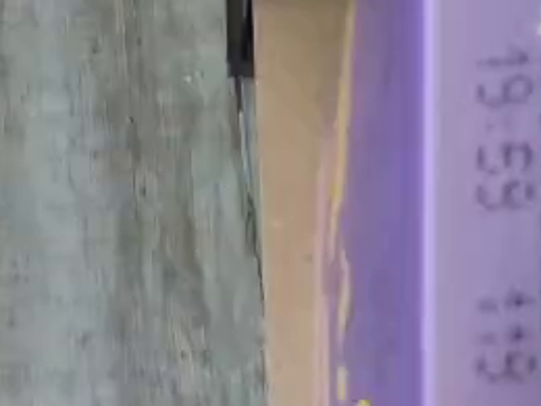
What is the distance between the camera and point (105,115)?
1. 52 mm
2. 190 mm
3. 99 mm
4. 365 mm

4

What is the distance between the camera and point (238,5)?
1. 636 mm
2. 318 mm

2

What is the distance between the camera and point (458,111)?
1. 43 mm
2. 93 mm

2

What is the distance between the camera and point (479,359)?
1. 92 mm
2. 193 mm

1

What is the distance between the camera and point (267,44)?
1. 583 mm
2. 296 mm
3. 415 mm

2

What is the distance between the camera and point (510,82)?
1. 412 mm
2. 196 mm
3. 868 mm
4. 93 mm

4

